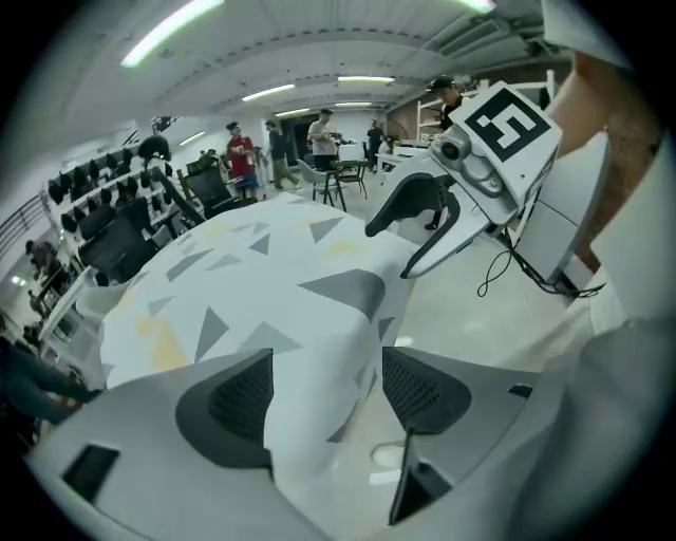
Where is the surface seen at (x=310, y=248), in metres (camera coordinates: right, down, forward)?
(-0.044, -0.038, 0.261)

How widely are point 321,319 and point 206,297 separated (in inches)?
7.01

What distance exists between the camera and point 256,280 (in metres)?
0.21

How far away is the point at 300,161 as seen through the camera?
5.081 ft

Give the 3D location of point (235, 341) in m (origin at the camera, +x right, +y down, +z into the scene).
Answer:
(-0.109, 0.076, 0.147)

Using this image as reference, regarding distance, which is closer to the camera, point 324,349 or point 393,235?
point 324,349

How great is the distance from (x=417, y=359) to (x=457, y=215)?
13.2cm

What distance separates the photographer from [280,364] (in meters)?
0.13

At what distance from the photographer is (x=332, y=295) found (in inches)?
7.36

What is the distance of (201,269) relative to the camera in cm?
24.5

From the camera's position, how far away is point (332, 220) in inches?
13.21

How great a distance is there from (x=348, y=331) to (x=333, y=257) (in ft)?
0.39

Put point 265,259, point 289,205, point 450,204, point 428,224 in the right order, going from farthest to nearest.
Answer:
point 428,224, point 289,205, point 265,259, point 450,204

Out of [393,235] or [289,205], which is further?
[289,205]

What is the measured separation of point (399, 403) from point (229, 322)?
18.8 cm

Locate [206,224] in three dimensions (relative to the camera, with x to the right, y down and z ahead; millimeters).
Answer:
(-419, -153, 421)

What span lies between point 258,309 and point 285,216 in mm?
270

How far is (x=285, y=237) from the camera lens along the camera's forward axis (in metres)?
0.30

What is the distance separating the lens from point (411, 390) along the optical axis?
0.06 meters

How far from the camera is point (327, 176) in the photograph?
5.156 feet

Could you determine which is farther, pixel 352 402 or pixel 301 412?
pixel 352 402

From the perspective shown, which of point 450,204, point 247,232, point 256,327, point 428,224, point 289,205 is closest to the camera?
point 450,204

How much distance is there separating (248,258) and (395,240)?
0.852 ft
